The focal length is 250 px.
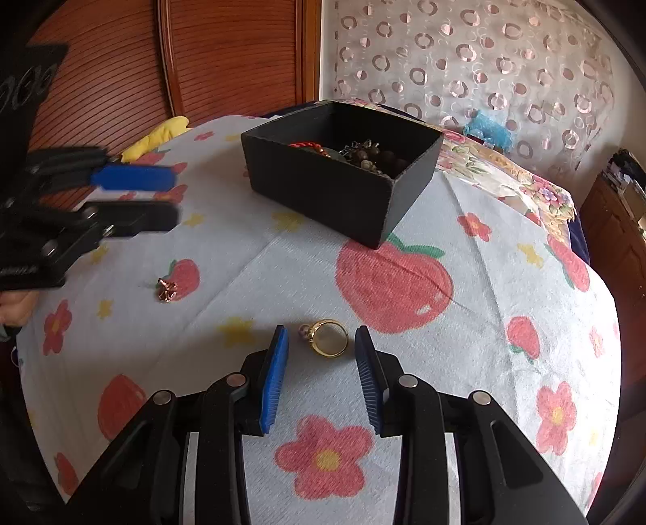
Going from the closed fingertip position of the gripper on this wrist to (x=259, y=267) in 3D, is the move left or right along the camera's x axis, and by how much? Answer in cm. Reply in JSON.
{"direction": "left", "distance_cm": 4.1}

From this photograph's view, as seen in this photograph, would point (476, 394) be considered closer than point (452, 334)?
Yes

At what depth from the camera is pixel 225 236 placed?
17.5cm

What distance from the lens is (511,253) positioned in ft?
0.552

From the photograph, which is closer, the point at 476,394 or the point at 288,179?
the point at 476,394

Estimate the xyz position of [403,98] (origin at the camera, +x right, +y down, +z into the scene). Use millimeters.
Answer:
(650, -1377, 1543)

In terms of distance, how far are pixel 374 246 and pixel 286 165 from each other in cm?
8.2

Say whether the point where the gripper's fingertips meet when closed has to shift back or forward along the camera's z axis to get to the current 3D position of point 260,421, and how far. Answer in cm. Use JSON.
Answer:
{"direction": "back", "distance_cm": 6.4}

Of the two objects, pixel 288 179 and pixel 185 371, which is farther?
pixel 288 179

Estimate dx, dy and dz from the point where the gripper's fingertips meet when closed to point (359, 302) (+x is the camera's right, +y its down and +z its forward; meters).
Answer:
(0.021, -0.019, 0.013)

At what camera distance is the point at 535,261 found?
16.4 centimetres

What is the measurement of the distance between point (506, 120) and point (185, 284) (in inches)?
82.13

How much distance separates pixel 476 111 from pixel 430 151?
1.904 meters

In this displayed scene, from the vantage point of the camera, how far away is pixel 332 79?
171.1cm

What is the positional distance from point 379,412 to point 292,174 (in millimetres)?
151

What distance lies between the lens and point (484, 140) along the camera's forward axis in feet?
4.229

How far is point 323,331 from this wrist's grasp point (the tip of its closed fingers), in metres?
0.005

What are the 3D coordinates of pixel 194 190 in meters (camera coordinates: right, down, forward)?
(-0.128, -0.082, 0.216)

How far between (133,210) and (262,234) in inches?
3.80

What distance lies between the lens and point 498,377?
0.359 feet

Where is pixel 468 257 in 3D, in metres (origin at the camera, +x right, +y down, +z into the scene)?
(0.111, -0.011, 0.164)

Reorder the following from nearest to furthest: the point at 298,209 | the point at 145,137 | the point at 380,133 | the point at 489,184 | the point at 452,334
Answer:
the point at 452,334
the point at 298,209
the point at 380,133
the point at 145,137
the point at 489,184

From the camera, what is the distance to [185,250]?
167mm

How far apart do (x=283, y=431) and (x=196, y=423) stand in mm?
50

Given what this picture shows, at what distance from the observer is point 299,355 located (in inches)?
4.84

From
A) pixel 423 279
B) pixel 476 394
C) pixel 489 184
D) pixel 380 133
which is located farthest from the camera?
pixel 489 184

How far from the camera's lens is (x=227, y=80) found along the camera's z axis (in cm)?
71.4
